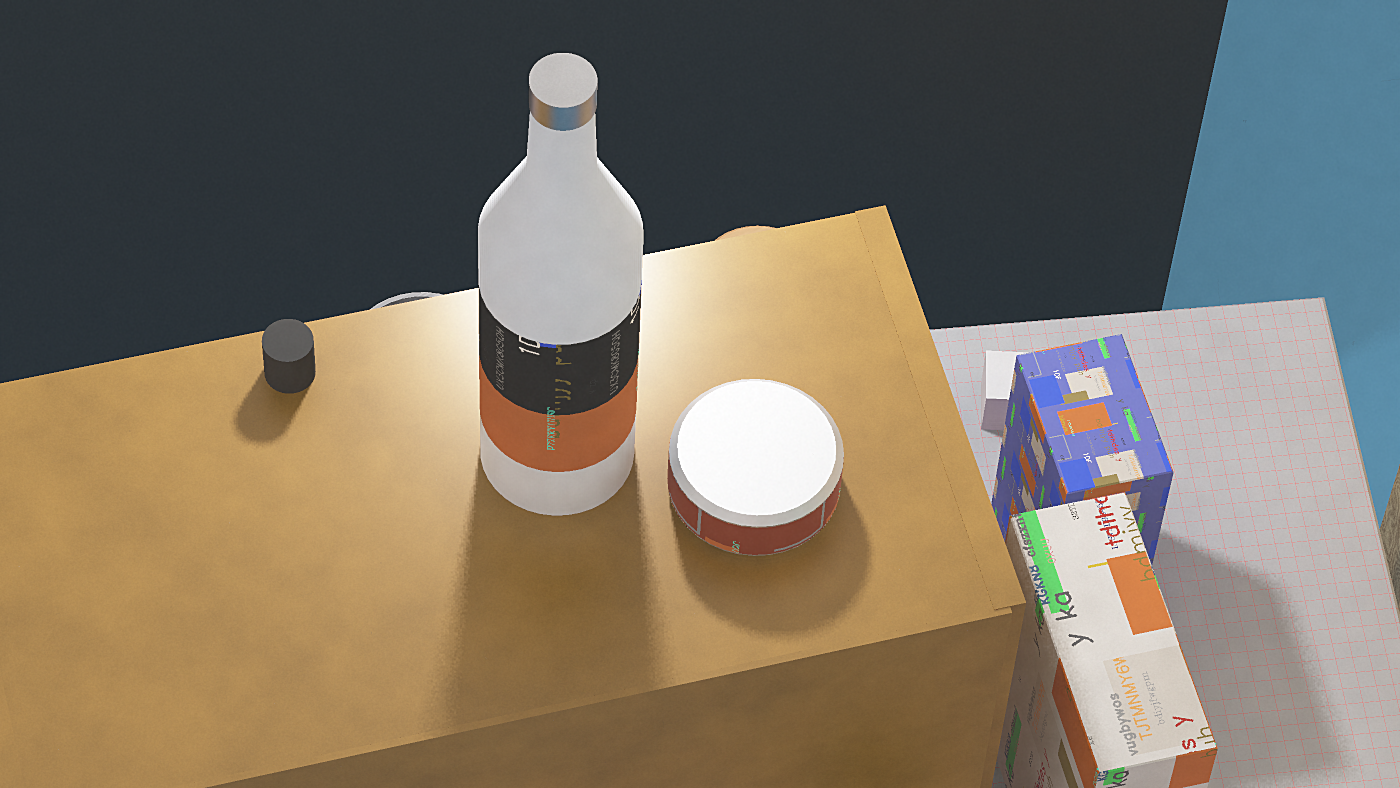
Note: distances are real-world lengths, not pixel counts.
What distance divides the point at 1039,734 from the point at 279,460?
1.481 feet

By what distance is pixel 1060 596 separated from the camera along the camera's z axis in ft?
7.648

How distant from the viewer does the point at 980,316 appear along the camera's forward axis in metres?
3.200

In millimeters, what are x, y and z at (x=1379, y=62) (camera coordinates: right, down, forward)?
(549, -268, 3636)

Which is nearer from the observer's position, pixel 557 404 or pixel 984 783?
pixel 557 404

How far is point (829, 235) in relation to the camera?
2293 mm

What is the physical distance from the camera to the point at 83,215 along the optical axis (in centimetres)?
296.7

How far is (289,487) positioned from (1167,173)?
104.1cm

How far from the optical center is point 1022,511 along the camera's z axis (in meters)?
2.505

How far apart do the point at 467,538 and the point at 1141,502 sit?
42.6 cm

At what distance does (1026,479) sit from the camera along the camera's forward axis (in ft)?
8.139

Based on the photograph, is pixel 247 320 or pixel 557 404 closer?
pixel 557 404

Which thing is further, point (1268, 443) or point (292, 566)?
point (1268, 443)

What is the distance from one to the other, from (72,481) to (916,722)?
1.425 feet

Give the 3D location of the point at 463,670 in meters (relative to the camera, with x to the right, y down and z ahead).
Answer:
(-0.113, 0.132, 2.146)

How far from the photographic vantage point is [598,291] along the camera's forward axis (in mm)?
2042

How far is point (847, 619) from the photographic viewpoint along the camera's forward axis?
2169 millimetres
